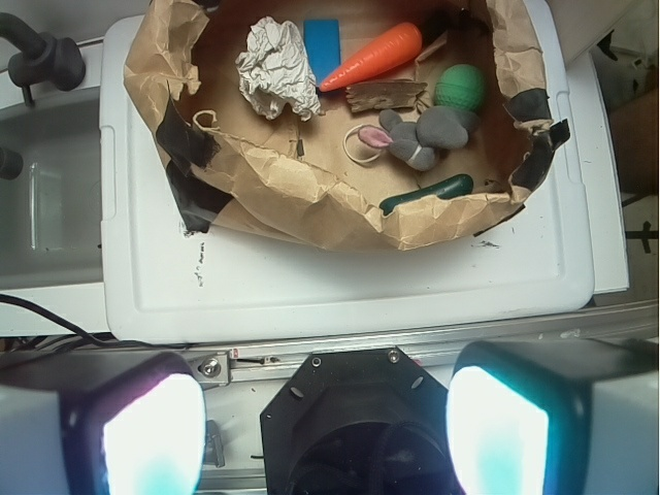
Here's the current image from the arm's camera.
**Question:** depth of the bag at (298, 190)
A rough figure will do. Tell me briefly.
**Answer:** The depth is 0.17 metres.

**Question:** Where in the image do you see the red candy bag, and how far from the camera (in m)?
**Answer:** I can't spot any red candy bag.

